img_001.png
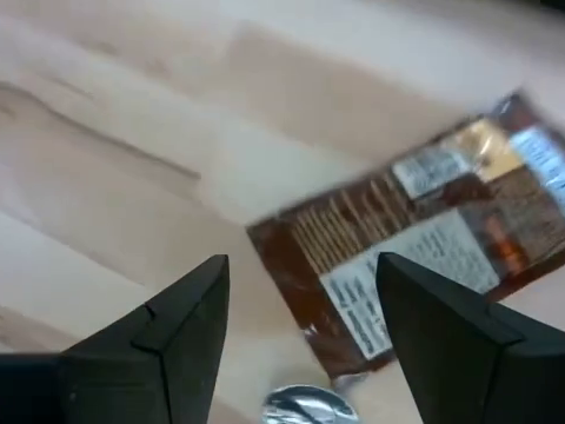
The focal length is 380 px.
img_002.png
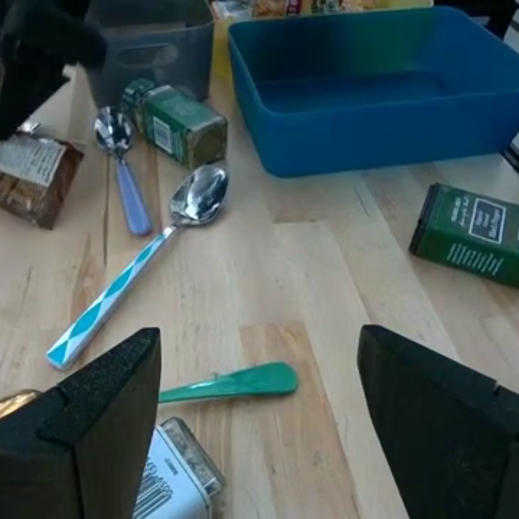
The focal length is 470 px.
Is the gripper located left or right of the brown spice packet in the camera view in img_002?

right

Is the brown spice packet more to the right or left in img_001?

right

